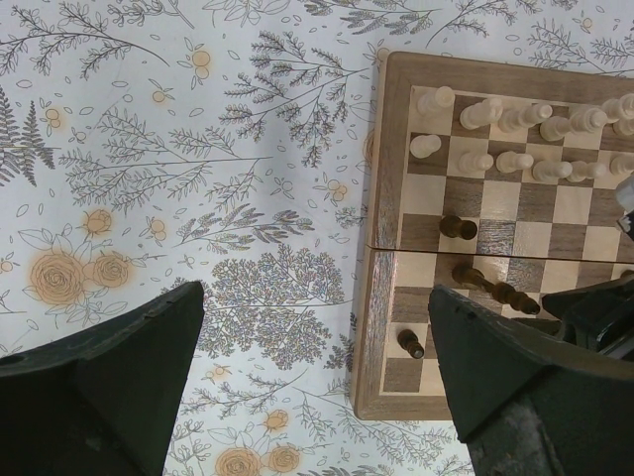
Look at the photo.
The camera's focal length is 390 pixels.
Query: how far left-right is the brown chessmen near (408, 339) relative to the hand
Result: right 71mm
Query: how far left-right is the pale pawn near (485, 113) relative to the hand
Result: right 112mm
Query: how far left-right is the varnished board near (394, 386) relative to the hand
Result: right 64mm
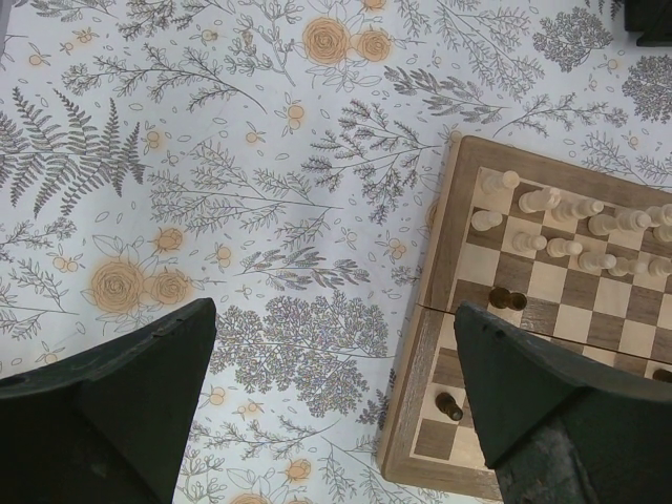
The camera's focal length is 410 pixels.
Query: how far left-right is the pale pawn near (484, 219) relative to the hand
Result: right 114mm
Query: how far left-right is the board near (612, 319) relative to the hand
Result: right 235mm
